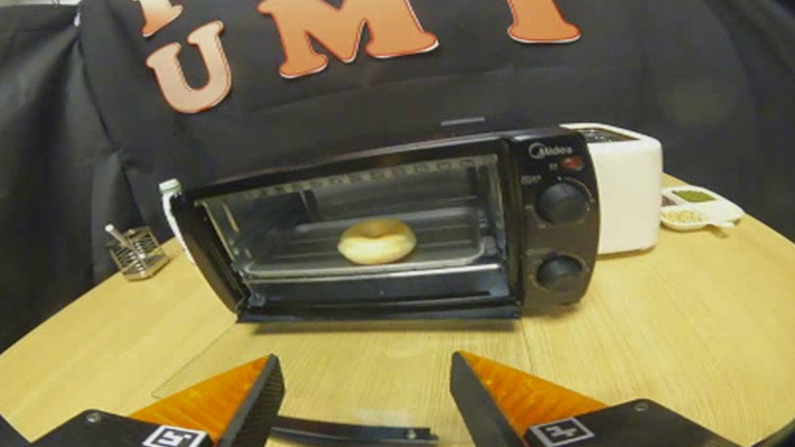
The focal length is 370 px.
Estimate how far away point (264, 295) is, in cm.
38.6
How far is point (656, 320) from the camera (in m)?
0.223
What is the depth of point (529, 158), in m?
0.205
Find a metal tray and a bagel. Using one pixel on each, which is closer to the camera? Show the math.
Metal tray: pixel (300, 257), depth ≈ 38.4 cm
Bagel: pixel (375, 243), depth ≈ 32.2 cm
Comparison: 32.2 < 38.4
Closer: bagel
